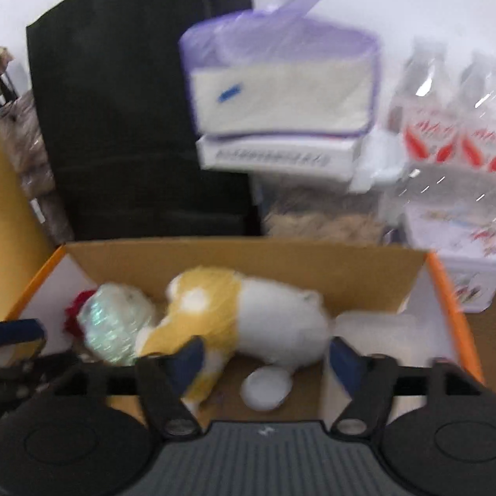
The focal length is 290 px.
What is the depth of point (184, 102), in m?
0.19
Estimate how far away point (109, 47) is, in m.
0.17
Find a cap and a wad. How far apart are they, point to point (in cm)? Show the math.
Cap: pixel (265, 386), depth ~ 18.6 cm
Wad: pixel (114, 323), depth ~ 18.3 cm
Offset in the image plane ~ 11.4 cm
Depth offset = 18.6 - 18.3 = 0.3 cm
Total distance = sqrt(offset in the image plane**2 + depth offset**2) = sqrt(11.4**2 + 0.3**2) = 11.4 cm
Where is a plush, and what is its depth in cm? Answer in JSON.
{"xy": [251, 315], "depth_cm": 18.6}
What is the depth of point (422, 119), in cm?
21.0
